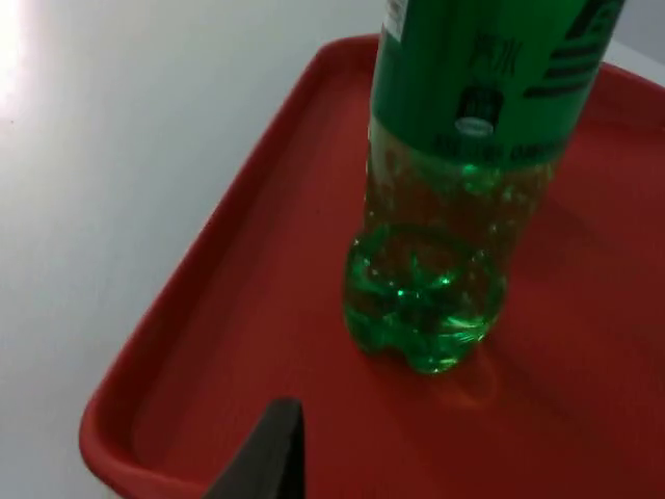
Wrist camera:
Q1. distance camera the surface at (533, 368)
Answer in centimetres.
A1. 24.7 centimetres.

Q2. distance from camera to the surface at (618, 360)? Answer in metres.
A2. 0.254 metres.

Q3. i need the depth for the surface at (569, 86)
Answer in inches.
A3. 6.4 inches.

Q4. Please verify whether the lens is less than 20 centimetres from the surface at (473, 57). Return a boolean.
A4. True

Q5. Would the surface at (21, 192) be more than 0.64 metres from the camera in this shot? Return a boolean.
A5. False

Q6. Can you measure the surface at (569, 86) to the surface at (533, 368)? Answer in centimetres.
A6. 12.1 centimetres.

